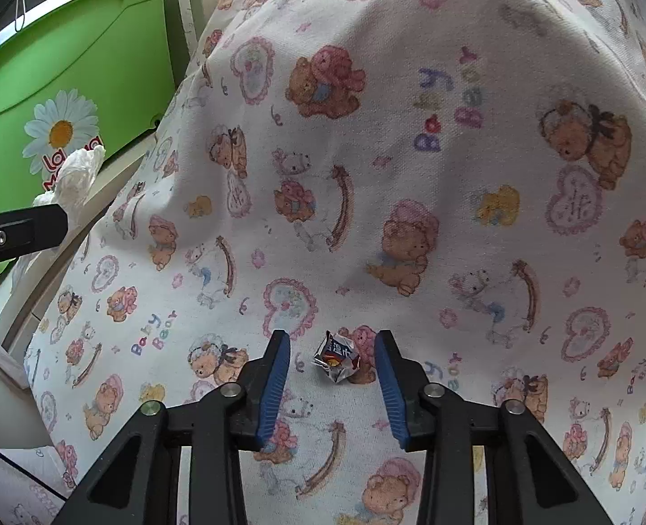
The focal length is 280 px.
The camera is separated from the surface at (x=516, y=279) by 9.4 centimeters.
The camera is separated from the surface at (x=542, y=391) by 10.1 centimeters.
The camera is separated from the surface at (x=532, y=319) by 9.8 centimeters.
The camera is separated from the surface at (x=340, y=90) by 8.7 centimeters.
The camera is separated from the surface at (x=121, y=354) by 13.6 centimeters.
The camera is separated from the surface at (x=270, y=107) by 10.6 centimeters.
